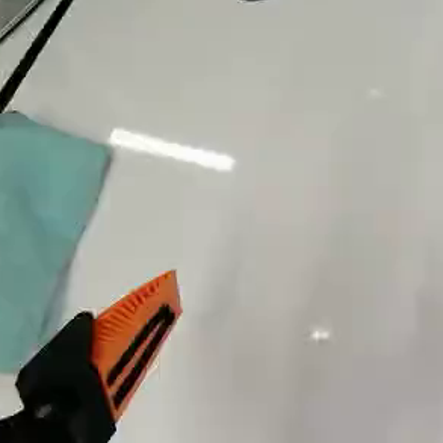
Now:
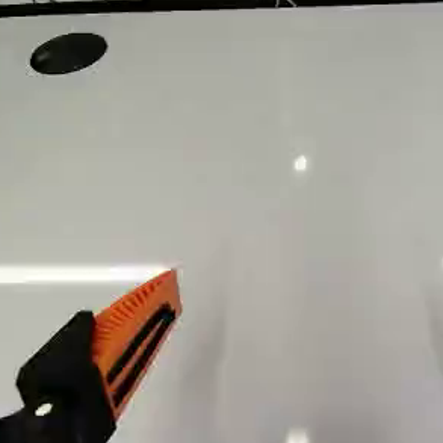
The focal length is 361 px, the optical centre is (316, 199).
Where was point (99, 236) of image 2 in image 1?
[309, 211]
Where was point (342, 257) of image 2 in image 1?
out of view
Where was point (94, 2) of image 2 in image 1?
out of view
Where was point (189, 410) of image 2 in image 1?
[401, 408]
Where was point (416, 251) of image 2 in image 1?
out of view
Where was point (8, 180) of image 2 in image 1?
[215, 125]
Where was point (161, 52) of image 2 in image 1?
out of view
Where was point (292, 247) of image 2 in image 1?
out of view
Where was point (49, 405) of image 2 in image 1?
on the gripper
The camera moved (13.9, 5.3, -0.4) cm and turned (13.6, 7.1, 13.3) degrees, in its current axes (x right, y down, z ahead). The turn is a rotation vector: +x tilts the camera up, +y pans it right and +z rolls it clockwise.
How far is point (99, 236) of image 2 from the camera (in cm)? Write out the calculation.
In image 1: (309, 211)
Lens distortion: small
Corrected for the turn = (309, 211) rotated by (-13.6, -7.1, -13.3) degrees = (276, 306)
Disparity in x = 276 - 99 = 177 px
Pixels from centre = 276 - 316 = -40 px
Depth = (focal length * move right - pixels from centre * move ahead) / disparity = (361 * 13.9 - (-40) * (-0.4)) / 177 = (5017.9 - 16) / 177 = 5001.9 / 177 = 28.3 cm
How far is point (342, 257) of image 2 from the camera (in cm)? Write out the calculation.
In image 1: out of view, so can't triangulate
Depth by eye ≈ 27.2 cm
